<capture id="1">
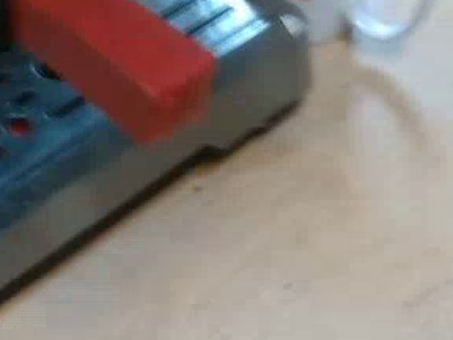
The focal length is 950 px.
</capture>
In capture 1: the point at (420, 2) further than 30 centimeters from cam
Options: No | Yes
Yes
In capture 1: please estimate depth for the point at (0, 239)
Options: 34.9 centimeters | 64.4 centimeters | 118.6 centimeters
34.9 centimeters
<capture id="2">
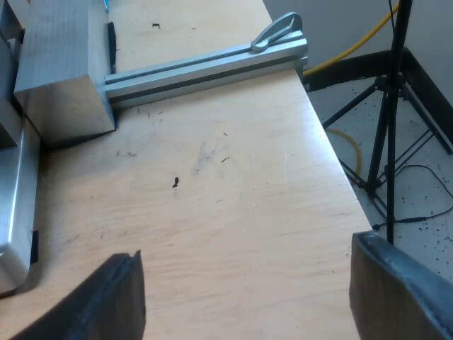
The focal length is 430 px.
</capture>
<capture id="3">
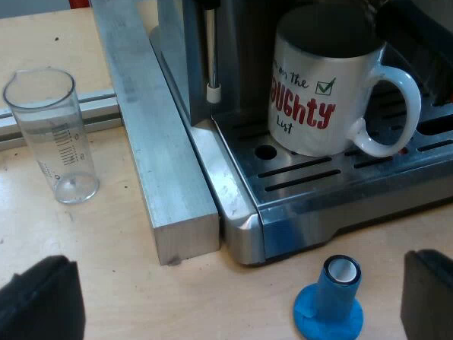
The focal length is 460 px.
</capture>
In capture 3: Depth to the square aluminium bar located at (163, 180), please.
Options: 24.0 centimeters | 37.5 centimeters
37.5 centimeters
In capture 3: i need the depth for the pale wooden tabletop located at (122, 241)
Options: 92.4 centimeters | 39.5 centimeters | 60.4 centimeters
39.5 centimeters
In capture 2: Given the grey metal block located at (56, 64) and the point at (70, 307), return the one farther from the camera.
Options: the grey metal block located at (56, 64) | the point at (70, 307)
the grey metal block located at (56, 64)
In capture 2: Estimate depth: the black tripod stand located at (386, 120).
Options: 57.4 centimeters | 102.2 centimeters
102.2 centimeters
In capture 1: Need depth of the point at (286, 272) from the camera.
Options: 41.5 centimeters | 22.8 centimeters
41.5 centimeters
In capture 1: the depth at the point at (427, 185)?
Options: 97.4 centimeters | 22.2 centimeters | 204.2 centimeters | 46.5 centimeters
46.5 centimeters
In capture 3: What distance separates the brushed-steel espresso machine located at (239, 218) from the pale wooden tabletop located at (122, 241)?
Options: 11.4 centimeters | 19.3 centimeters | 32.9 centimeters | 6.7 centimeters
11.4 centimeters
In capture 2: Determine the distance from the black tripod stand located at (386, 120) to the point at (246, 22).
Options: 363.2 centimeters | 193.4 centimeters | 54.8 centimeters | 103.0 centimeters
54.8 centimeters
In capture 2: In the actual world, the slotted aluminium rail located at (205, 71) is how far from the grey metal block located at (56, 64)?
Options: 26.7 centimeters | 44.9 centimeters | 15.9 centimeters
15.9 centimeters
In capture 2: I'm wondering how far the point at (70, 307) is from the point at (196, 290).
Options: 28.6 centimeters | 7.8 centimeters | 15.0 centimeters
28.6 centimeters
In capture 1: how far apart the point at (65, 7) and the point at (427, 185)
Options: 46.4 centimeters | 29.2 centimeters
29.2 centimeters
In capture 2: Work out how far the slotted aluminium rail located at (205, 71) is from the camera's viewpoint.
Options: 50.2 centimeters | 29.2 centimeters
50.2 centimeters
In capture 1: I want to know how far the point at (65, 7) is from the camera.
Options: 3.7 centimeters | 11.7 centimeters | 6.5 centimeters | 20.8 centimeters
20.8 centimeters
